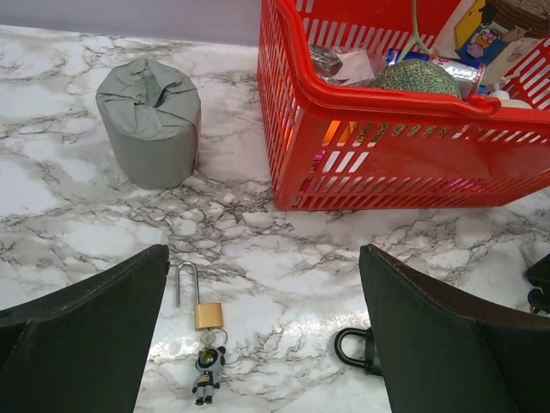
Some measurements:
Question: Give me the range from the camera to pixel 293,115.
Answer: 308 millimeters.

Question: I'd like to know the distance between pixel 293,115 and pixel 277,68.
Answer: 80 millimeters.

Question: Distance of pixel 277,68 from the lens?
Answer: 355 millimeters.

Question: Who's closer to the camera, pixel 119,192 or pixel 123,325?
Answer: Pixel 123,325.

